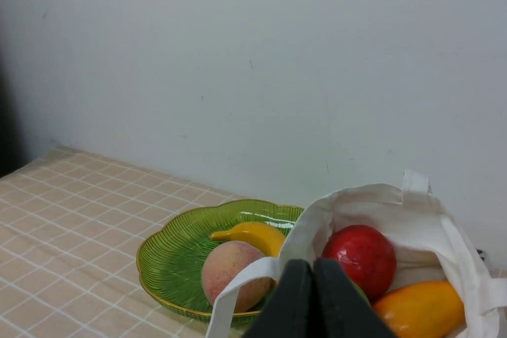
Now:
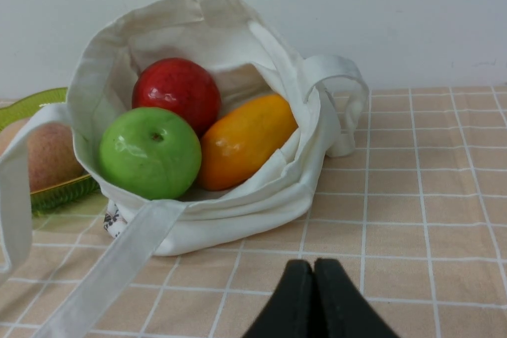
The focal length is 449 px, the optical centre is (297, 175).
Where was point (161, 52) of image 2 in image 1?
[356, 218]
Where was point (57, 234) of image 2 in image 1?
out of view
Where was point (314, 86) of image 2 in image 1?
[496, 308]
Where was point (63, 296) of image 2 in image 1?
out of view
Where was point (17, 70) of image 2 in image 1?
[227, 171]
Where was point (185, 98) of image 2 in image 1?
[369, 270]
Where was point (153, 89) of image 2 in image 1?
[343, 251]
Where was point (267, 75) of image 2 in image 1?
[447, 267]
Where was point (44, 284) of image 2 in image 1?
out of view
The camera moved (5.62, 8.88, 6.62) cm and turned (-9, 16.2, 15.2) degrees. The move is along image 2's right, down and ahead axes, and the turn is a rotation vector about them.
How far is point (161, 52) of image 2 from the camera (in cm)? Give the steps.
Match in image 1: (356, 218)
Lens distortion: small
Corrected for the turn = (356, 218) rotated by (9, -16.2, -15.2) degrees = (229, 148)
Shift in y = 148 - 52 = 96 px
Pixels from centre = 148 - 175 = -27 px
Depth = (focal length * move down - pixels from centre * move ahead) / shift = (449 * 8.88 - (-27) * 6.62) / 96 = (3987.12 - (-178.74)) / 96 = 4165.86 / 96 = 43.4 cm
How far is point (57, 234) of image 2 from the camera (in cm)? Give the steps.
Match in image 1: out of view, so can't triangulate
Depth by eye: about 41.0 cm
